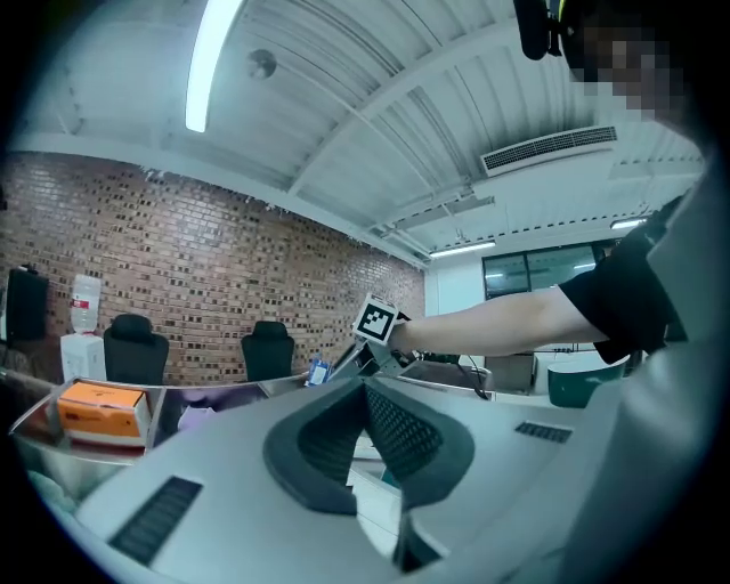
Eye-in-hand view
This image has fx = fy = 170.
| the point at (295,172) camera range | 9.5ft |
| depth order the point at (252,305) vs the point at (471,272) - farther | The point at (471,272) |
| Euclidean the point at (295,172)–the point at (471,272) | 20.5ft |
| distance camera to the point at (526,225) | 13.1ft |
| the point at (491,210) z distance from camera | 12.1ft |
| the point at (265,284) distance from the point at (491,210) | 17.8ft |
